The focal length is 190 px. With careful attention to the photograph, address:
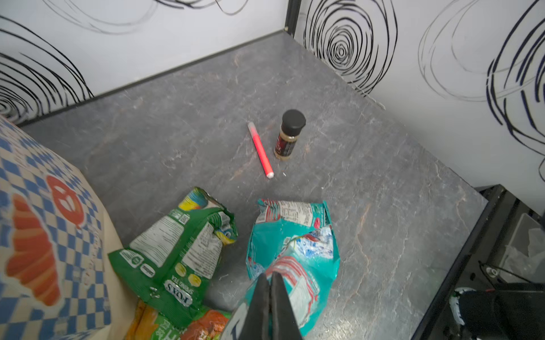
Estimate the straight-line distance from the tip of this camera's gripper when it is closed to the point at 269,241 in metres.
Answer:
0.20

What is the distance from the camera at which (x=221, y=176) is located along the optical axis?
37.7 cm

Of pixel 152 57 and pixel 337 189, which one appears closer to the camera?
pixel 337 189

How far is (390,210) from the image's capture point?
38.6 cm

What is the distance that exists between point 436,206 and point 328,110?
12.20 inches

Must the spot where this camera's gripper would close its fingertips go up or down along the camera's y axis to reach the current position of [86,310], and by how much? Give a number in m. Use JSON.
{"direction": "down", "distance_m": 0.062}

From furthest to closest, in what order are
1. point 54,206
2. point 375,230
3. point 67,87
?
point 67,87 > point 375,230 > point 54,206

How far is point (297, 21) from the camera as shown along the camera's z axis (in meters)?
0.66

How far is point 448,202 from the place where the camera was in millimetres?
411

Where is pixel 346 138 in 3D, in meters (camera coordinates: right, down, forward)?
(0.181, -0.075, 0.458)

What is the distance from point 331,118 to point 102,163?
19.74 inches

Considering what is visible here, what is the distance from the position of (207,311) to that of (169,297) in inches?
2.03

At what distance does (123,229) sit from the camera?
1.034 ft

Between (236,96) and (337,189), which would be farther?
(236,96)

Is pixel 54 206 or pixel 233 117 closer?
pixel 54 206

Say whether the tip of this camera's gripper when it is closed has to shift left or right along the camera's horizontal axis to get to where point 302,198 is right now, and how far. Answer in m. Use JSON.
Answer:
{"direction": "right", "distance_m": 0.063}

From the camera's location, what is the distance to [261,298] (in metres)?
0.07

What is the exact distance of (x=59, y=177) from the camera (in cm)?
19.5

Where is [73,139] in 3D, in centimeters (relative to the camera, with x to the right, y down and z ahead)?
(-39.0, -6.1, 37.6)

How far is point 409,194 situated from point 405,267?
0.14 meters

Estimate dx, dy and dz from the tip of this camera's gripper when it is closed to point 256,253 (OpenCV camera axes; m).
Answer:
(-0.021, 0.063, 0.189)

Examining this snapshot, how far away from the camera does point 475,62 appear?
0.38 meters

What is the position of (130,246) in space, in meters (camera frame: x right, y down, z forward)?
(-0.198, 0.098, 0.268)

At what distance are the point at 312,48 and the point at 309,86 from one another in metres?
0.23

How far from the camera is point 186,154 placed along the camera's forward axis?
39.0 centimetres

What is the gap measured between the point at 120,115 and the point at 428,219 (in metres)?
0.68

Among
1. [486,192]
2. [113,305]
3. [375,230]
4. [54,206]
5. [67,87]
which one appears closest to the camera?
[54,206]
